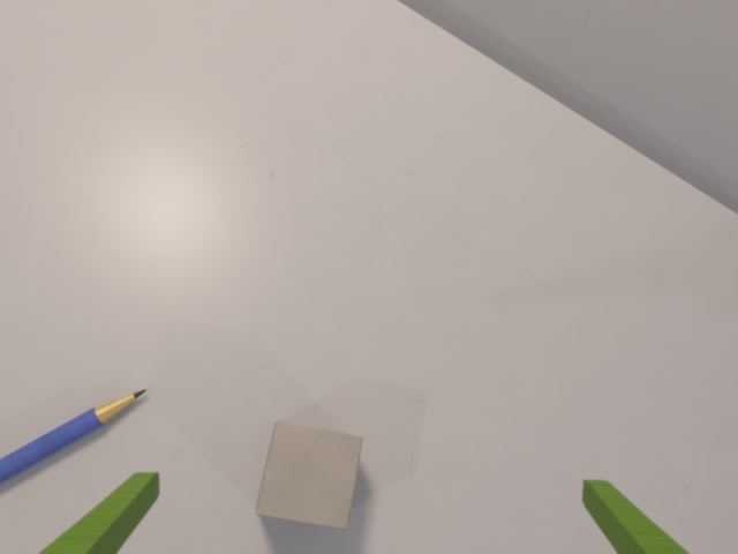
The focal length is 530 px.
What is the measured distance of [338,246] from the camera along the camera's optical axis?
0.29 m

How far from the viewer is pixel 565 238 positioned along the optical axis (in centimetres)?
32.5

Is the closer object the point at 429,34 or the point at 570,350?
the point at 570,350

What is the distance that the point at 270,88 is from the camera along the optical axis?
0.31 m

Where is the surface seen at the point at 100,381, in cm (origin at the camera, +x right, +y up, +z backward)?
(-12.5, -4.9, -24.6)

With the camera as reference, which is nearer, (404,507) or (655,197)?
(404,507)

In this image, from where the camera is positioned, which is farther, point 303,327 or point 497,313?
point 497,313

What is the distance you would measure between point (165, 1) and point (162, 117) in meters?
0.08

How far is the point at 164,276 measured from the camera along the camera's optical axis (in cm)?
26.7

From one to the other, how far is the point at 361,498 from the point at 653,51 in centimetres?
52.1

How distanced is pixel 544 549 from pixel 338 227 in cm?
19.7

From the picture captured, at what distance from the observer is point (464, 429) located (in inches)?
10.81

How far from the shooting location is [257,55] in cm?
31.9

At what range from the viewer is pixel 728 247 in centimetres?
34.9

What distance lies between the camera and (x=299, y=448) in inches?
8.65

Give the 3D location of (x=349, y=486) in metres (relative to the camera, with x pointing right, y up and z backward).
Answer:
(-0.008, -0.087, -0.219)

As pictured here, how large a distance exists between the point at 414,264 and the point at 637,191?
16.6 cm
